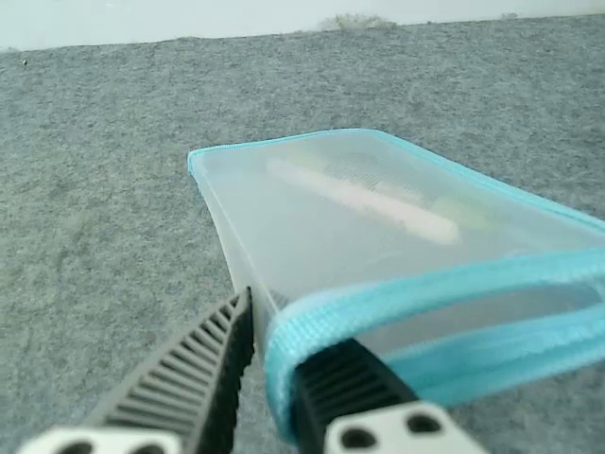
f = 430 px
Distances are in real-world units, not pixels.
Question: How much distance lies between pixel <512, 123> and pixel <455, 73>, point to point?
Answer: 2.8in.

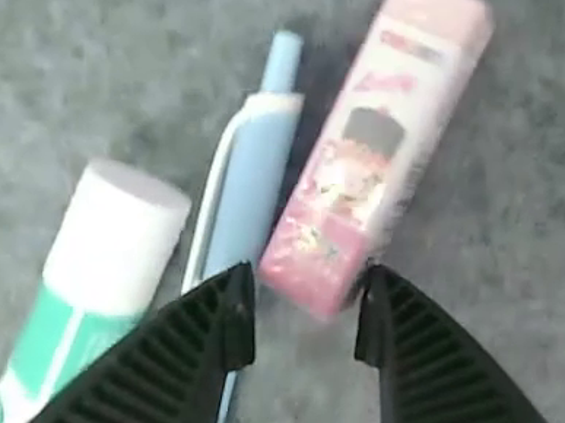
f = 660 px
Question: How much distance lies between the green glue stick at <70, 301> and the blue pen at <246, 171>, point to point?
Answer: 1.6in.

